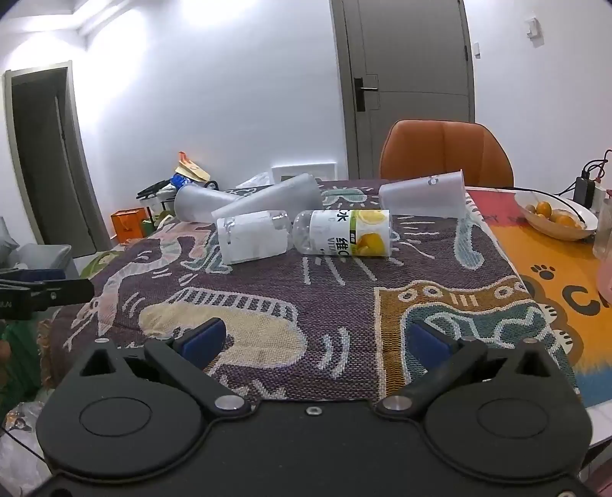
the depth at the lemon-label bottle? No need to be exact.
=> 0.4 m
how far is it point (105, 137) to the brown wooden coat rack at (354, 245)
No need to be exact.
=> not visible
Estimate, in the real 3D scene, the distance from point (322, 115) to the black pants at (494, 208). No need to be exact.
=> no black pants in view
